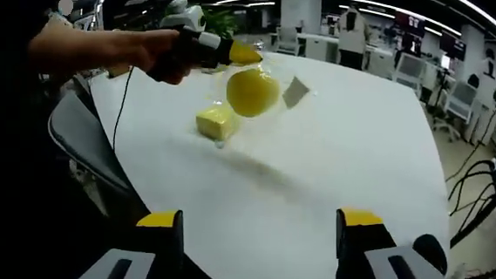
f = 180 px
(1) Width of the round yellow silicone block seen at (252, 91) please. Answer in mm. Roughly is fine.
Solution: 71
